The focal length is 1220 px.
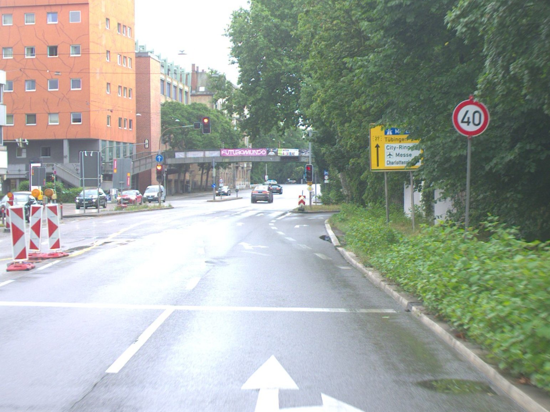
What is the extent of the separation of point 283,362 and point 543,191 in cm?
1529

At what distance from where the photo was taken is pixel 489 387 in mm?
11620

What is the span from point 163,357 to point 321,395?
100 inches

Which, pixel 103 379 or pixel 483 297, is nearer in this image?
pixel 103 379

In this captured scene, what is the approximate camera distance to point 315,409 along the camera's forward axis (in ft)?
29.8

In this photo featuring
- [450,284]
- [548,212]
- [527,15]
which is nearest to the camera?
[450,284]

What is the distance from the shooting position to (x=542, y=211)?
26.9 meters

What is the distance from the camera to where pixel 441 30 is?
87.2 feet

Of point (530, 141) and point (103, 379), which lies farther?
point (530, 141)

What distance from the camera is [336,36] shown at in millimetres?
39090

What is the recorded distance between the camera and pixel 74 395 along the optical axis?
31.2ft

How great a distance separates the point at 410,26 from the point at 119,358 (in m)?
15.6

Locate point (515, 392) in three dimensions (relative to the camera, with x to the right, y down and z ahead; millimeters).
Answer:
(1885, 1461, 9561)

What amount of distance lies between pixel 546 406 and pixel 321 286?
13.1 metres

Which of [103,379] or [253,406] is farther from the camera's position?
[103,379]

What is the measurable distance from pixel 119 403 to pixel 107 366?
6.39ft

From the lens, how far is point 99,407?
29.5ft

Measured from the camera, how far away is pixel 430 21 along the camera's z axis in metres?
24.6

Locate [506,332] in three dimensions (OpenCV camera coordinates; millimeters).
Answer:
(1989, 1083, 10471)

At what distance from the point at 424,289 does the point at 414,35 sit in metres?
9.68

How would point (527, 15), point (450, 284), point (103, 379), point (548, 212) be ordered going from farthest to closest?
point (548, 212) → point (527, 15) → point (450, 284) → point (103, 379)

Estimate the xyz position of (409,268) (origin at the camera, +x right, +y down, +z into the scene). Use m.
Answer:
(2.03, 0.94, 18.47)

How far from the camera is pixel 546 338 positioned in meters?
9.34
